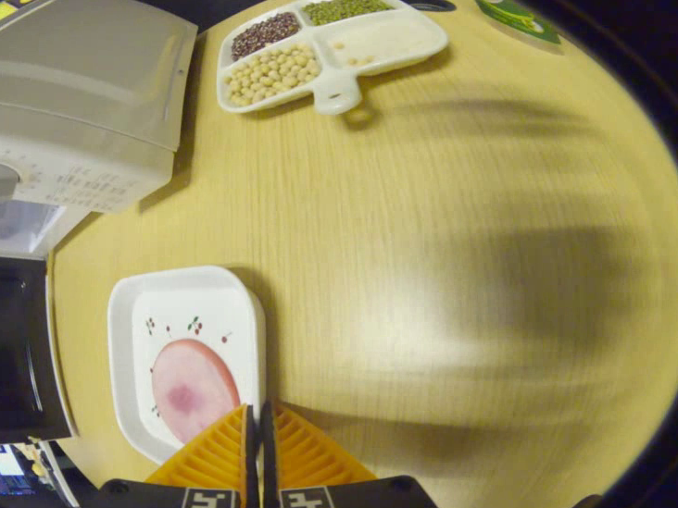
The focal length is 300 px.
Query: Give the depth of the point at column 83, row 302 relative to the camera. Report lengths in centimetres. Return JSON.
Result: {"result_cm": 23.7}
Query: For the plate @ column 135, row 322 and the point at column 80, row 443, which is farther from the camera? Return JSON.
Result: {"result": "point at column 80, row 443"}
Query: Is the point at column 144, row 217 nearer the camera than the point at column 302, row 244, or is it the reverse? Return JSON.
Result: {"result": "point at column 302, row 244"}
